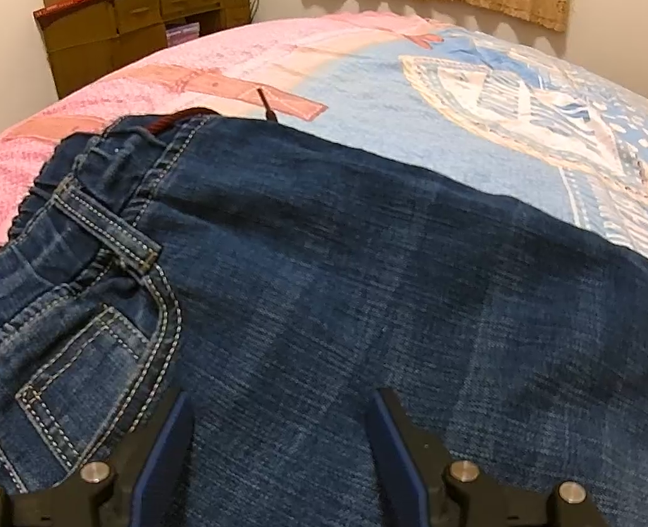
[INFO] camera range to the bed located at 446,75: 42.6 cm
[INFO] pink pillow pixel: Not in the image
